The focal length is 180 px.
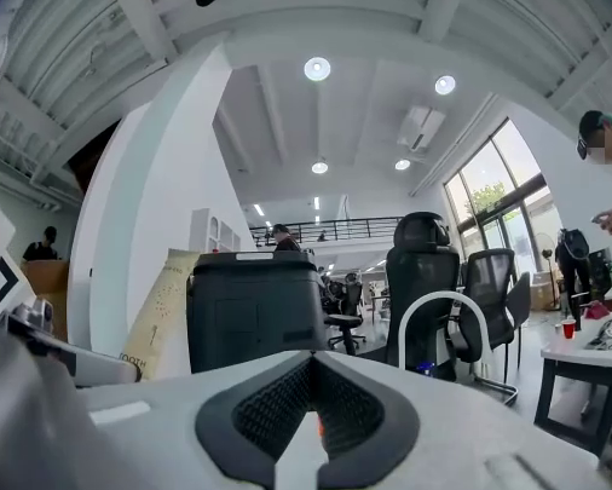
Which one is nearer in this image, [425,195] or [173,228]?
[173,228]

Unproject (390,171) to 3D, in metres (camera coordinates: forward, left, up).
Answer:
(5.882, -2.889, 2.630)

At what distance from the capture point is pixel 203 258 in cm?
59.9

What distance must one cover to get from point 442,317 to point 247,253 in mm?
821

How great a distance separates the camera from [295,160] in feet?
19.605

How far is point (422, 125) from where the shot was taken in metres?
3.784

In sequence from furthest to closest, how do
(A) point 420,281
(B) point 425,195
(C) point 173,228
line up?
(B) point 425,195, (A) point 420,281, (C) point 173,228

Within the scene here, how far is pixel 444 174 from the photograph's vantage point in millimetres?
4637

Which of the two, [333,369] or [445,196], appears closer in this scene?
[333,369]

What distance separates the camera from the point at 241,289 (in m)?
0.631

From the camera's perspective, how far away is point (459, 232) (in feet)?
14.640

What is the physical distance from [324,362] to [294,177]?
6.428m

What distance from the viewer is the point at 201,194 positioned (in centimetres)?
221.9

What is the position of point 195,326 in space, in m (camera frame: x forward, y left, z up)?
(0.589, 0.419, -0.293)

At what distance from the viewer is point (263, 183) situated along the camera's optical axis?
241.65 inches

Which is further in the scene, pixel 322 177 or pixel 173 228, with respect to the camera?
pixel 322 177

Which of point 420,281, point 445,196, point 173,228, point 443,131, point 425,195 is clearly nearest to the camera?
point 173,228

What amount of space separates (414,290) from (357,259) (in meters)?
5.378

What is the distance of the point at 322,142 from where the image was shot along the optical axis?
5099 mm

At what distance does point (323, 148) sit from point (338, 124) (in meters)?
0.910

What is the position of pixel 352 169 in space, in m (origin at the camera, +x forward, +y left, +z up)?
(5.975, -1.557, 2.581)

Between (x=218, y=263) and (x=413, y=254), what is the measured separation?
718 millimetres

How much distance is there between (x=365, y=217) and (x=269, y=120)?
411.0cm
